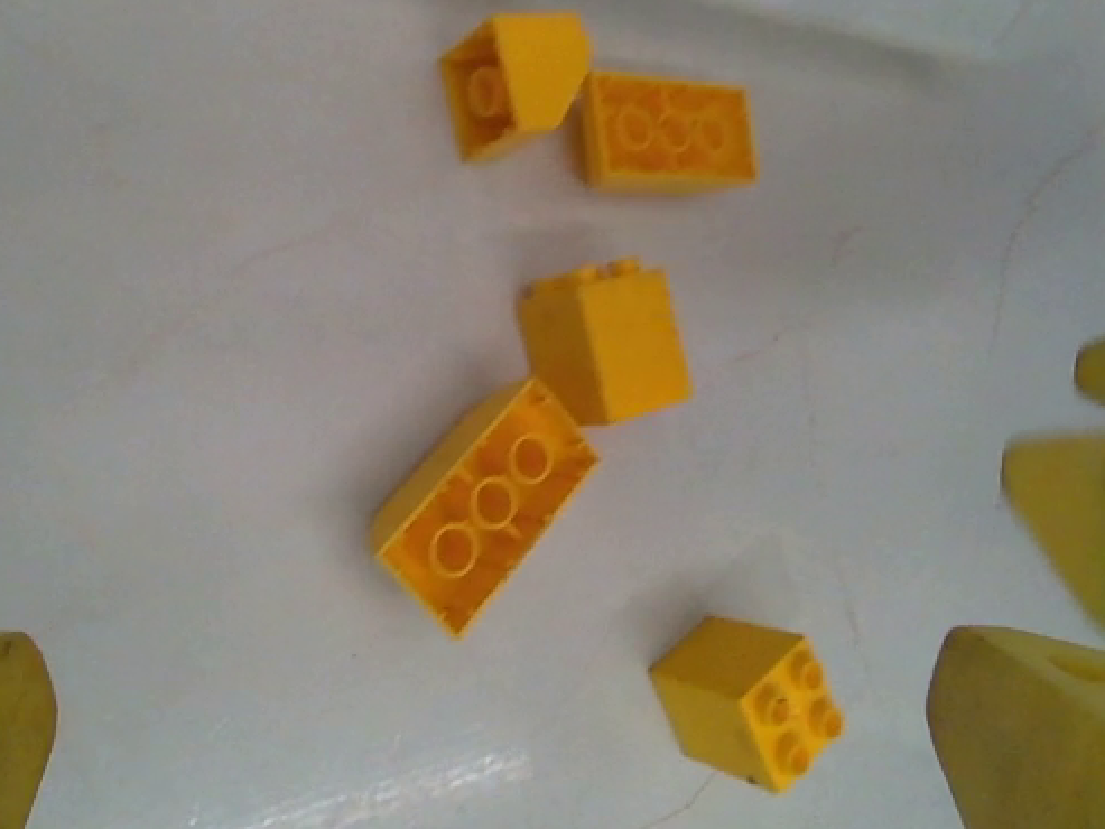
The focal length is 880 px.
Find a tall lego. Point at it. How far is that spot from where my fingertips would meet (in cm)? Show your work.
Where the fingertips would meet: pixel (488, 676), depth: about 9.4 cm
Tall lego: pixel (749, 706), depth: about 24.0 cm
Ahead = object depth - fingertip depth = 24.0 - 9.4 = 14.6 cm
Right of the fingertips: about 7.4 cm
Down from the fingertips: about 6.4 cm
Distance = sqrt(ahead^2 + right^2 + down^2) = sqrt(14.6^2 + 7.4^2 + 6.4^2) = 17.6 cm
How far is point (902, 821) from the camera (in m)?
0.325
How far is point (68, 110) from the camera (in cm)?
20.4
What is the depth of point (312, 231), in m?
0.231
